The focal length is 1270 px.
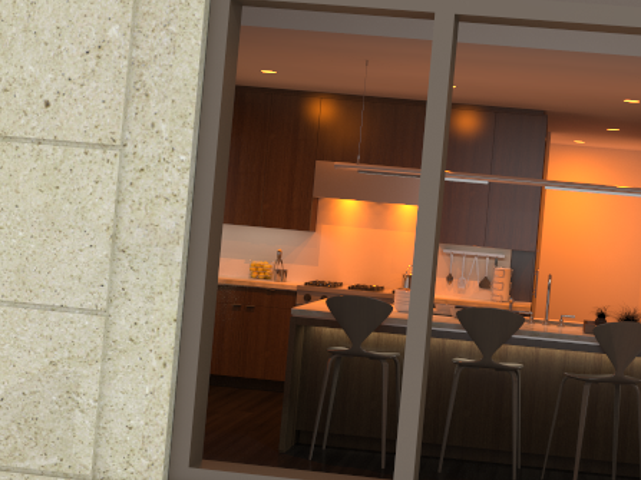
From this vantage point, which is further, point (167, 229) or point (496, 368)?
point (496, 368)

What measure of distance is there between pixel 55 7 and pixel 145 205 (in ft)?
2.32

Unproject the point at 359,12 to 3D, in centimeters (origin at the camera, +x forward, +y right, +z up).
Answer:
(421, 13, 75)

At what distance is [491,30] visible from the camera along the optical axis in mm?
7330

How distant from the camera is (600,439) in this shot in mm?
8047

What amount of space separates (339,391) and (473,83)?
2.58 m

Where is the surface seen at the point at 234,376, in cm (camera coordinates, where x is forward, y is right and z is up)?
(1087, -72, -115)

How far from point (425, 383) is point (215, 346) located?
685cm

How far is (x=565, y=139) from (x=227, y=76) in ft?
32.6

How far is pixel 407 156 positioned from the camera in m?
11.0

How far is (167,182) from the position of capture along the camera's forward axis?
4178 millimetres

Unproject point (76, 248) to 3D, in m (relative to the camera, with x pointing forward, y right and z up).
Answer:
(4.22, -0.78, -0.03)

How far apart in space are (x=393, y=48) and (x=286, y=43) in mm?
741

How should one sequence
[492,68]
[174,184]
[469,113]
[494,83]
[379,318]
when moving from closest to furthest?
[174,184], [379,318], [492,68], [494,83], [469,113]

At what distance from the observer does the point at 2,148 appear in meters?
4.27

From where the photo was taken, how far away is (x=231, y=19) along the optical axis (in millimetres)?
4229

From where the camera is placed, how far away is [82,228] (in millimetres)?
4212

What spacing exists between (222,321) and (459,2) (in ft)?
23.3

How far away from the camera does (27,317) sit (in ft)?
14.0

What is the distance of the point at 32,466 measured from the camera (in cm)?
425

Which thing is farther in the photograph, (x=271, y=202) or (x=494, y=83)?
(x=271, y=202)

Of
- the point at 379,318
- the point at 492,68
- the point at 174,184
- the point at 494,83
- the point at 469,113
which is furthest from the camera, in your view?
the point at 469,113

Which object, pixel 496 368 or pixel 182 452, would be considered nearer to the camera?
pixel 182 452
